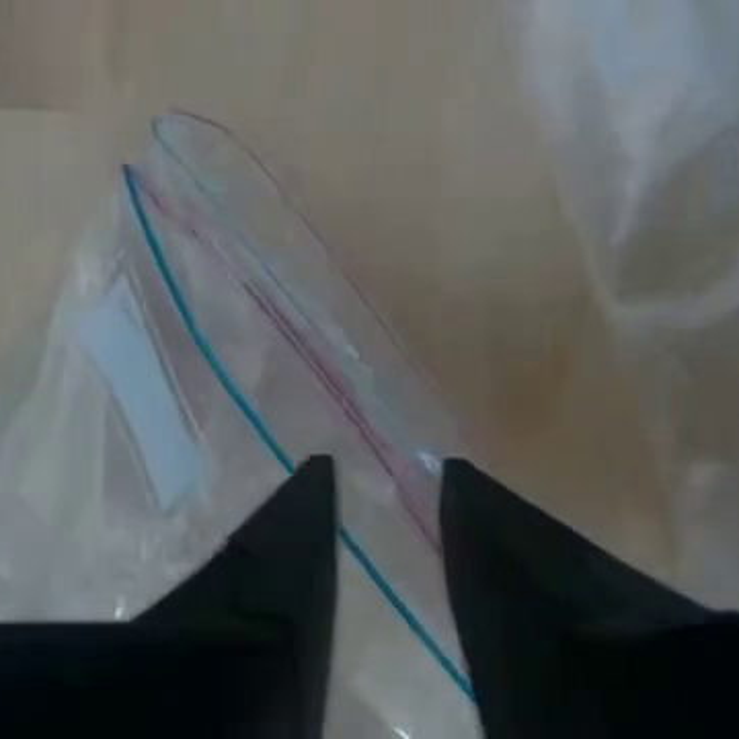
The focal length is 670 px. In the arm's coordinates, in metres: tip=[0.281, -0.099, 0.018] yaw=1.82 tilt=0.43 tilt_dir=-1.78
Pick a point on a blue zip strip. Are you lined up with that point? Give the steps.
Blue zip strip: pixel (130, 175)
Spot straight below the gripper: (413, 451)
Offset right in the picture ≈ -0.066 m
Offset up in the picture ≈ 0.054 m
Picture right, in the arm's axes = (cos(yaw), sin(yaw)) = (cos(1.82), sin(1.82)) = (-0.247, 0.969)
Picture up, in the arm's axes = (-sin(yaw), cos(yaw)) = (-0.969, -0.247)
Move = offset right × picture right + offset up × picture up = -0.066 × (-0.247, 0.969) + 0.054 × (-0.969, -0.247) = (-0.036, -0.077) m
Goal = tip + move = (0.281, -0.099) + (-0.036, -0.077) = (0.245, -0.176) m
Distance to move = √((-0.036)² + (-0.077)²) = 0.085 m
Lined up (within 0.02 m)? 0.085 ≥ 0.02, so no
